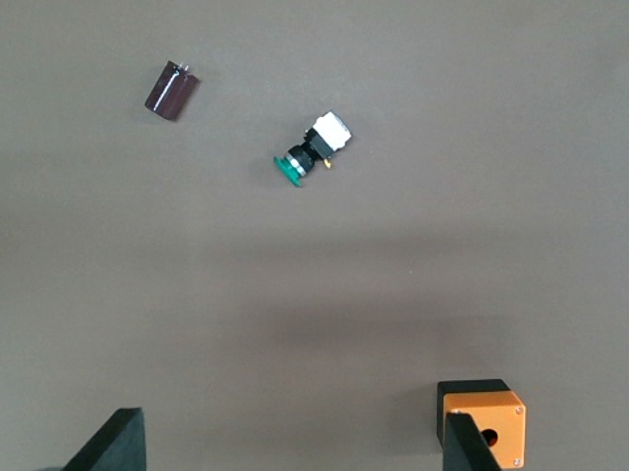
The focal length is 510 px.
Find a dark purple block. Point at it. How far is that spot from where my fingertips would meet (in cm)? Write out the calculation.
Where the fingertips would meet: at (298, 422), depth: about 16.4 cm
Dark purple block: at (175, 84), depth: about 49.4 cm
Ahead = object depth - fingertip depth = 49.4 - 16.4 = 33.0 cm
Right of the fingertips: about -14.2 cm
Down from the fingertips: about -20.8 cm
Straight-line distance = sqrt(ahead^2 + right^2 + down^2) = sqrt(33.0^2 + (-14.2)^2 + (-20.8)^2) = 41.5 cm
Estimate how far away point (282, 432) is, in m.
0.579
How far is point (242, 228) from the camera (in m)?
0.540
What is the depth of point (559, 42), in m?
0.514
